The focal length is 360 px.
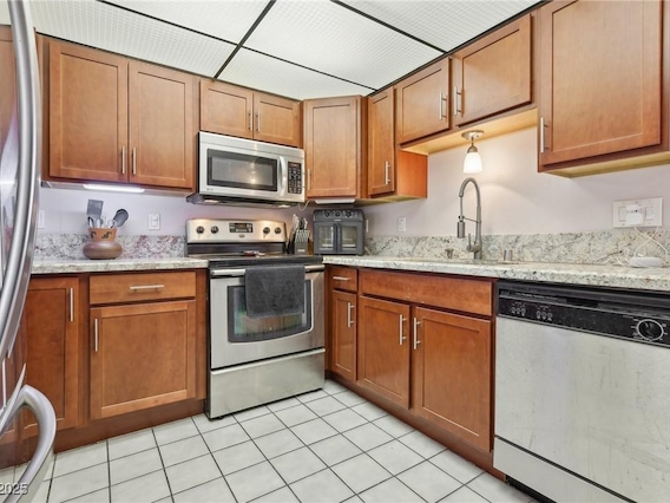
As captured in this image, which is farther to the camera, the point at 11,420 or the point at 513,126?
the point at 513,126

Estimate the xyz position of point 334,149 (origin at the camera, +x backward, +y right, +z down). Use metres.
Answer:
(-2.73, 0.00, -0.78)

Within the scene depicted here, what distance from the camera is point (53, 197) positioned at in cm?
218

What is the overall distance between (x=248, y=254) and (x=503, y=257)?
171cm

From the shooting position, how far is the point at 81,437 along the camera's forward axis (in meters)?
1.82

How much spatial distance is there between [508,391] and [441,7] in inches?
69.4

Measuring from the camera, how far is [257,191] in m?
2.55

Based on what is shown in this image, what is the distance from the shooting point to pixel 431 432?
6.13 ft

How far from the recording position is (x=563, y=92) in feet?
5.13

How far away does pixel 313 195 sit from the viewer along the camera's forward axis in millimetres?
2779

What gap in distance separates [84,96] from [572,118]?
250 centimetres

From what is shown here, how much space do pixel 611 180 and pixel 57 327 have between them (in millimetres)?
2720

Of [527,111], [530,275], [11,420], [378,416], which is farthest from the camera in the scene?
[378,416]

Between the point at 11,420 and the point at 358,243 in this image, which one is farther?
the point at 358,243

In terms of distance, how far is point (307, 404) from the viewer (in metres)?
2.26

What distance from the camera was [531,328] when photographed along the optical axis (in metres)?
1.36

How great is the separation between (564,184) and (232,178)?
1.99 metres

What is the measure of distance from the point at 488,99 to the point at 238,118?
1618 millimetres

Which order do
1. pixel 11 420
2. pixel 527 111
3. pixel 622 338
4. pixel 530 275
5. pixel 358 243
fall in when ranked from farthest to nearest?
pixel 358 243 > pixel 527 111 > pixel 530 275 > pixel 622 338 > pixel 11 420

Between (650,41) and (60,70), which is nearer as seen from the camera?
(650,41)

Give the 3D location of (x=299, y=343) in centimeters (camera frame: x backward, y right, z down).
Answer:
(-238, -24, 61)

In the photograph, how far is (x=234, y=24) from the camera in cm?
185

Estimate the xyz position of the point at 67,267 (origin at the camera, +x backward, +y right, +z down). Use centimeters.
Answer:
(-171, -126, 8)
